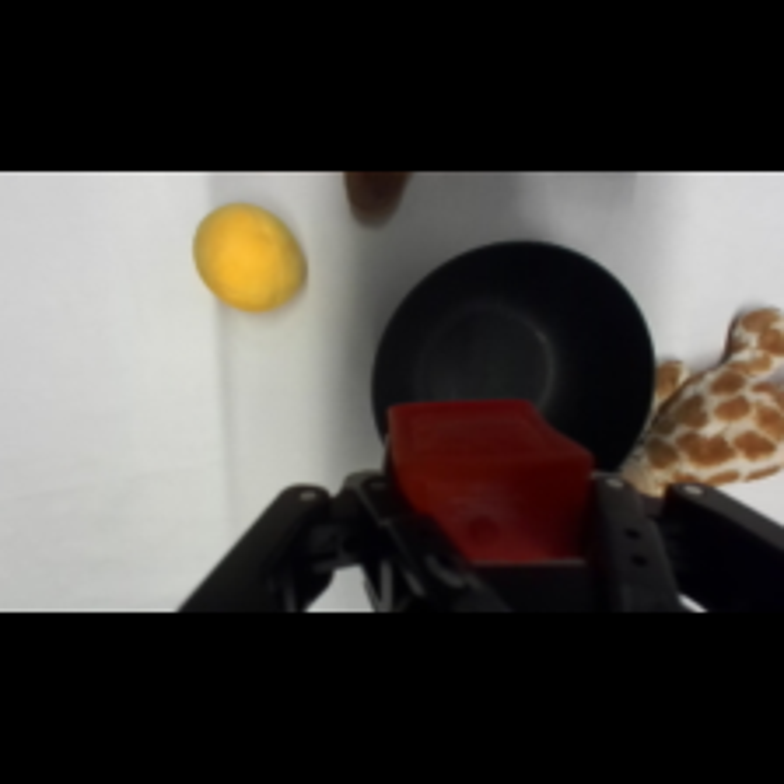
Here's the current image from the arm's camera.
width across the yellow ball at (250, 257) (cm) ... 6.0
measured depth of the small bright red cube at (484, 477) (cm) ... 11.1
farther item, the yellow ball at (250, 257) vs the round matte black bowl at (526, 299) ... round matte black bowl
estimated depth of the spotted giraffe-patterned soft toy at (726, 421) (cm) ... 28.2
